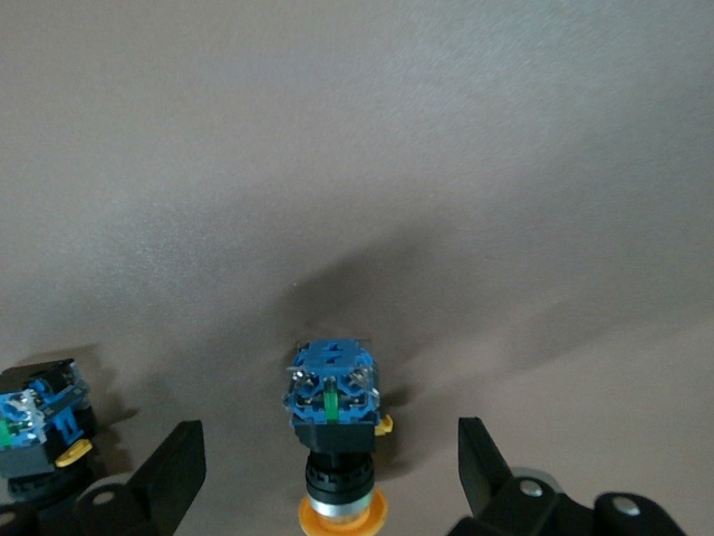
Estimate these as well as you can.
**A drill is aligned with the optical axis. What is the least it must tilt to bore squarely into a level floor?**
15°.

